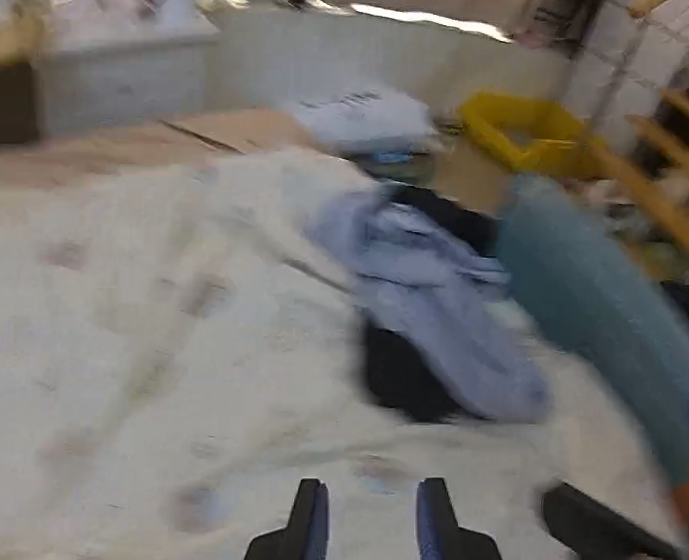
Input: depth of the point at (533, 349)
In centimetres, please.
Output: 61.4 centimetres.
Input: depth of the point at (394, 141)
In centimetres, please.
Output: 177.1 centimetres.
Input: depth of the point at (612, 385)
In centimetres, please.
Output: 54.5 centimetres.
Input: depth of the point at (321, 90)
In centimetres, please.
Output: 184.4 centimetres.
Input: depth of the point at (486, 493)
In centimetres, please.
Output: 53.0 centimetres.
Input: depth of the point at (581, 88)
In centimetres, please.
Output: 222.3 centimetres.
